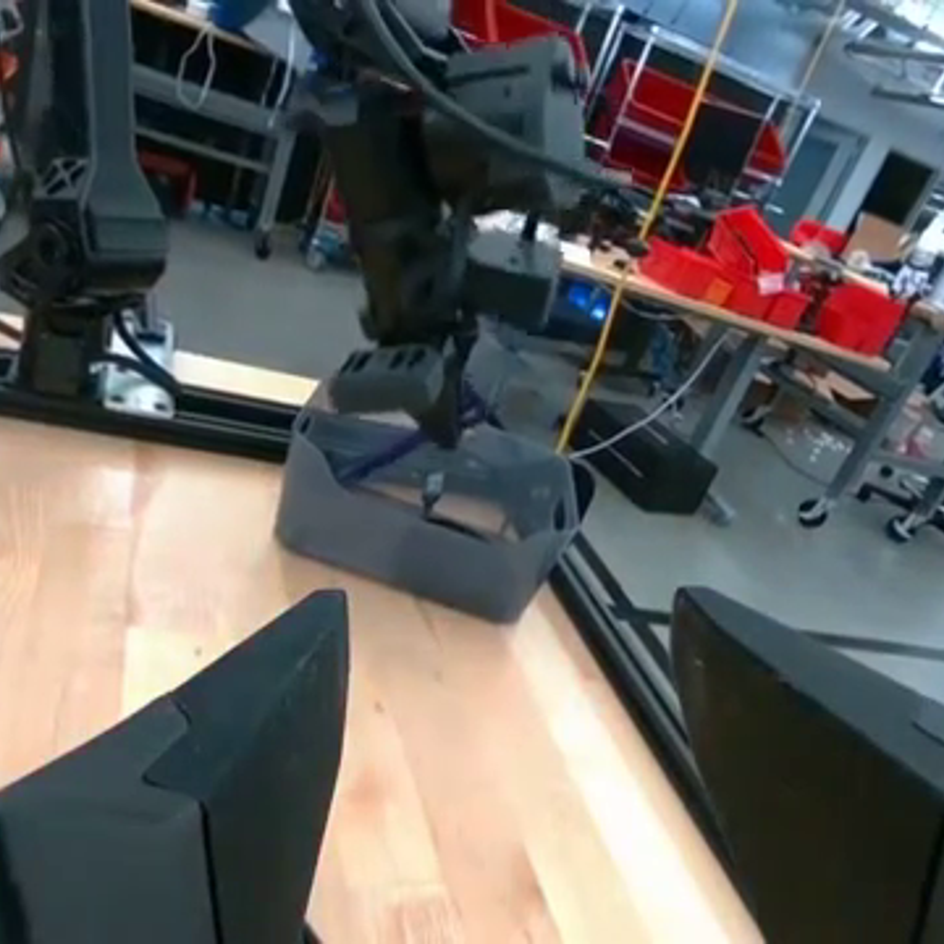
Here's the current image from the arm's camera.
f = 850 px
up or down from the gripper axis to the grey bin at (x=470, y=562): down
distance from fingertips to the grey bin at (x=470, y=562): 17 inches
